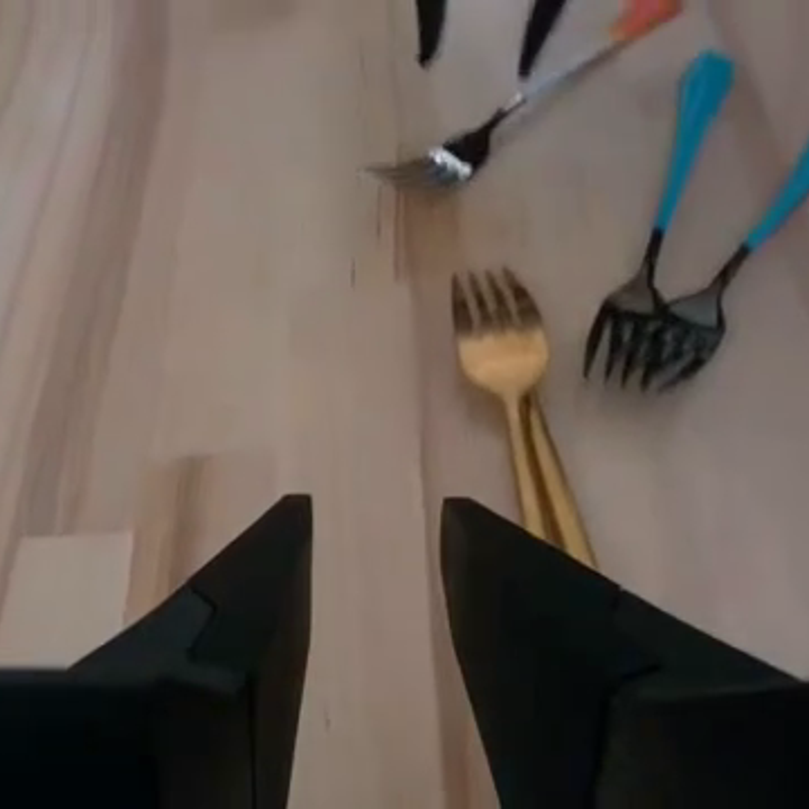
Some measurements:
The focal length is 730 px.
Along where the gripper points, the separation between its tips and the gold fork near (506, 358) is 11.7 cm.
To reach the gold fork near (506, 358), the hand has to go right.
